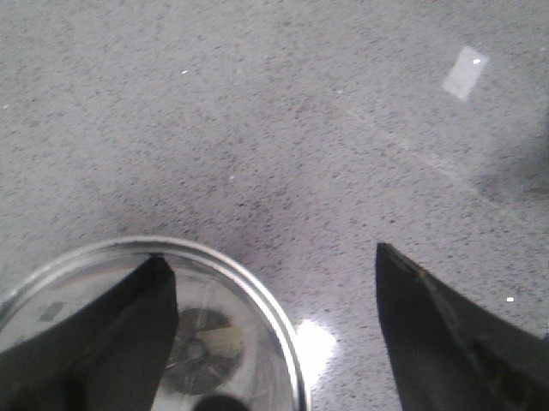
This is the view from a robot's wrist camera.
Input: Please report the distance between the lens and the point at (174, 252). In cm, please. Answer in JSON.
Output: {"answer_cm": 30}
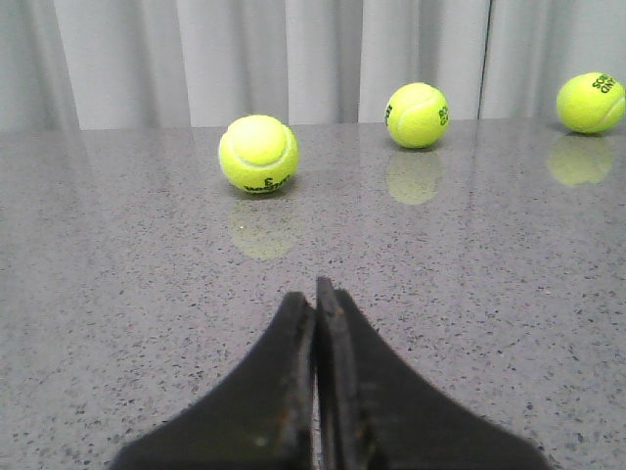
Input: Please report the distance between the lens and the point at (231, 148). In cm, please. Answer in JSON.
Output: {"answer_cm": 40}
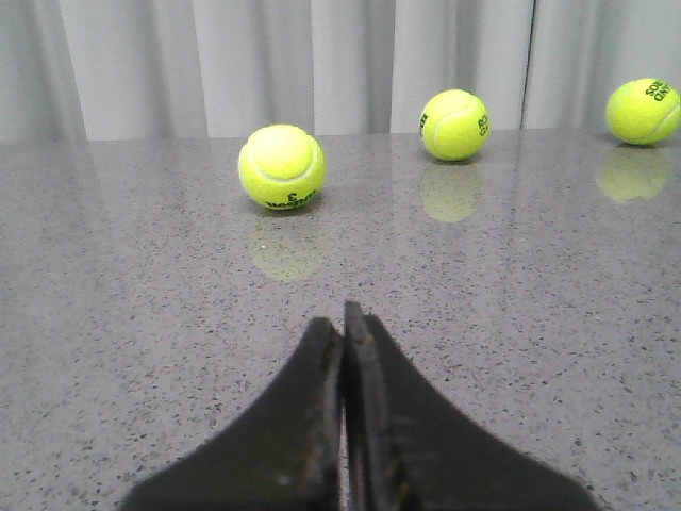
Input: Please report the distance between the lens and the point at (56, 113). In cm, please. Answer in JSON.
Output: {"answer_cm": 68}
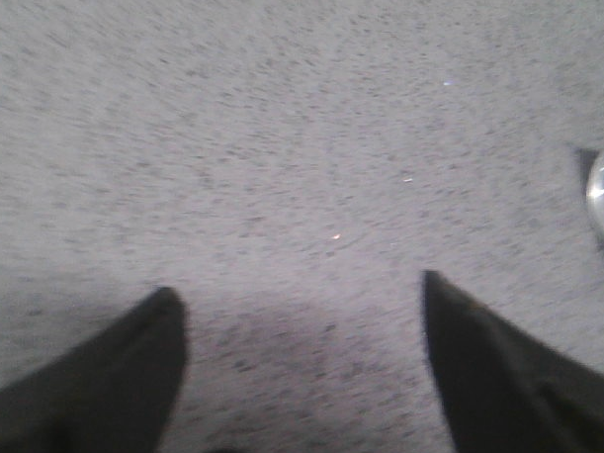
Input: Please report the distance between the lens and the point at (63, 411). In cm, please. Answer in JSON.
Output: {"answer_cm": 7}
